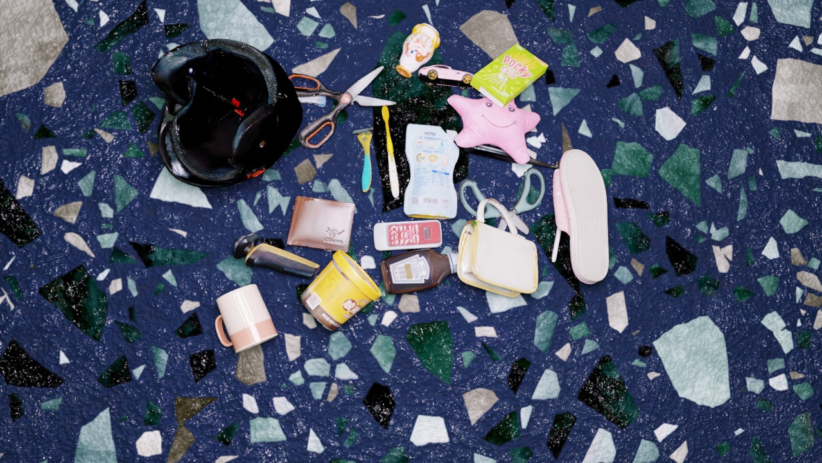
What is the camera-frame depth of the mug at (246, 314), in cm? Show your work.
Edges: (229, 291), (252, 347)
True size across the line of sight ≈ 11.3 cm
Apparent size = √((252 - 229)² + (347 - 291)²) = 61 px
Focal length ≈ 590 px
Depth = focal length × true size / apparent size = 590 × 11.3 / 61 = 109.3 cm
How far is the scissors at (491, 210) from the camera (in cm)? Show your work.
Edges: (457, 192), (545, 192)
True size across the line of sight ≈ 17.8 cm
Apparent size = 545 - 457 = 88 px
Depth = focal length × true size / apparent size = 590 × 17.8 / 88 = 119.3 cm
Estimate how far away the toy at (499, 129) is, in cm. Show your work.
Edges: (447, 98), (538, 123)
True size across the line of sight ≈ 18.9 cm
Apparent size = √((538 - 447)² + (123 - 98)²) = 94 px
Depth = focal length × true size / apparent size = 590 × 18.9 / 94 = 118.6 cm
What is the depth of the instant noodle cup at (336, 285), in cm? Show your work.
Edges: (311, 314), (363, 269)
True size across the line of sight ≈ 12.9 cm
Apparent size = √((363 - 311)² + (314 - 269)²) = 69 px
Depth = focal length × true size / apparent size = 590 × 12.9 / 69 = 110.3 cm
